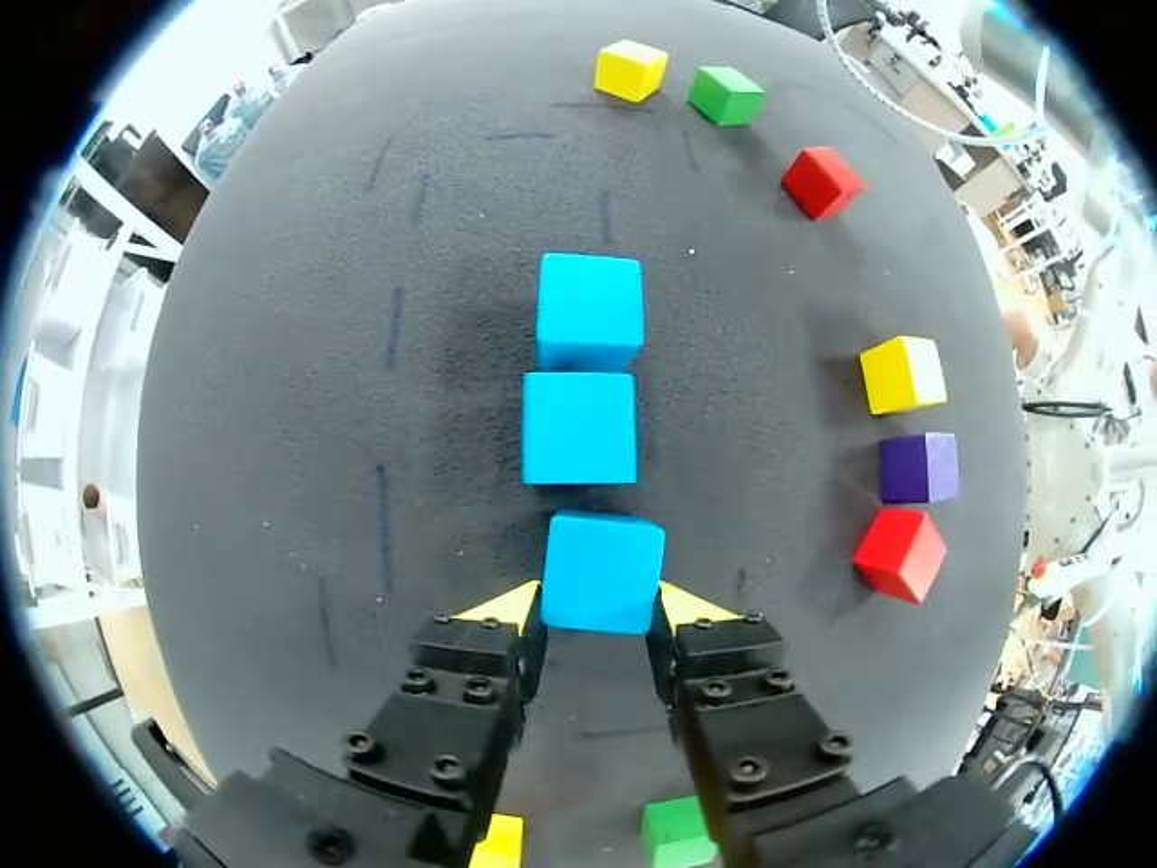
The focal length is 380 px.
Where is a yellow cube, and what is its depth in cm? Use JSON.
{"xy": [901, 369], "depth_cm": 12.3}
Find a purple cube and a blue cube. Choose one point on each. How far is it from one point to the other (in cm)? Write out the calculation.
Purple cube: at (917, 465), depth ≈ 12.0 cm
Blue cube: at (604, 559), depth ≈ 9.4 cm
Offset in the image plane ≈ 13.7 cm
Depth offset = 12.0 - 9.4 = 2.6 cm
Total distance = sqrt(offset in the image plane^2 + depth offset^2) = sqrt(13.7^2 + 2.6^2) = 13.9 cm
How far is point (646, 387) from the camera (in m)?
0.135
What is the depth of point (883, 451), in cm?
14.3
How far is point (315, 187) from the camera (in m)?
0.130
